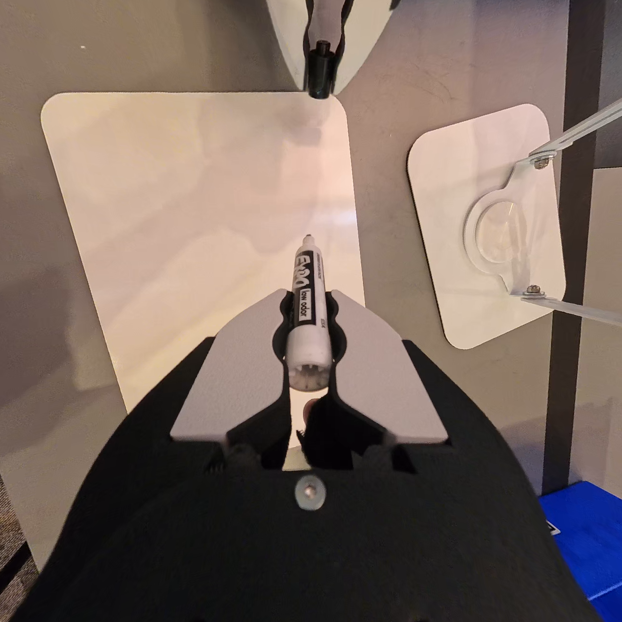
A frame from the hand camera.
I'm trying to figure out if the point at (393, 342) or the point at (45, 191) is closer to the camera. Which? The point at (393, 342).
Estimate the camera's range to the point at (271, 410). 69 mm.
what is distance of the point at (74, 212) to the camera 197 mm from the camera.
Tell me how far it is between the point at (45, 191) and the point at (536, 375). About 527 mm apart.
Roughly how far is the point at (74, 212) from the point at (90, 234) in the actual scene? Approximately 18 mm.
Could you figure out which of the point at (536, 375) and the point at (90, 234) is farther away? I'd go with the point at (536, 375).
